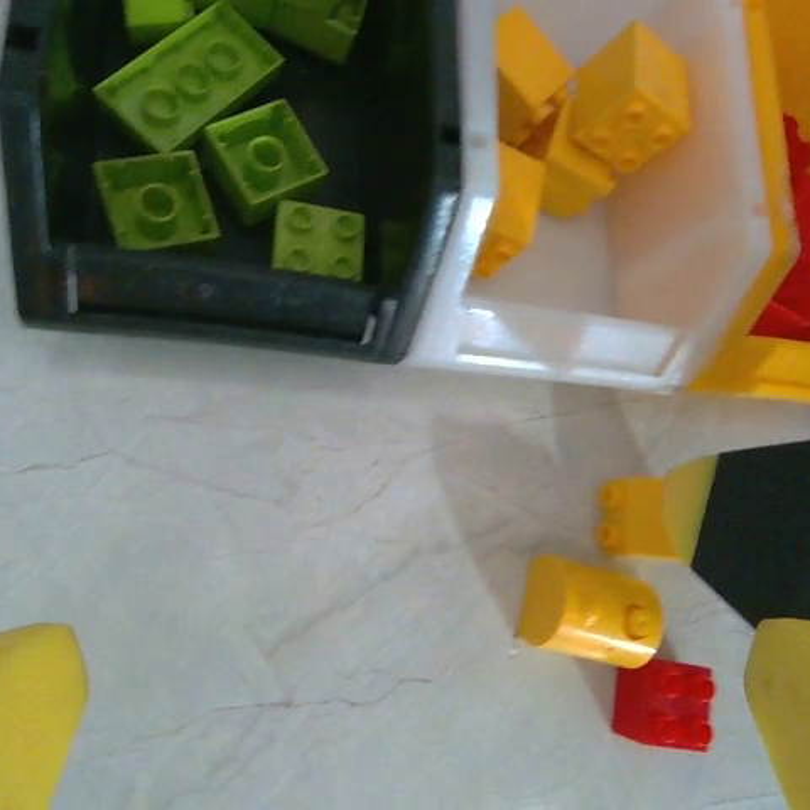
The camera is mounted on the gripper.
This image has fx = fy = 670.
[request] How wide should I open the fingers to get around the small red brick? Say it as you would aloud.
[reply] Four centimetres
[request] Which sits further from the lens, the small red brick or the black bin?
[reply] The small red brick
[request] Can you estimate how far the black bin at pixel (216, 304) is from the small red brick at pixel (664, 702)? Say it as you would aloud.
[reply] Twenty-two centimetres
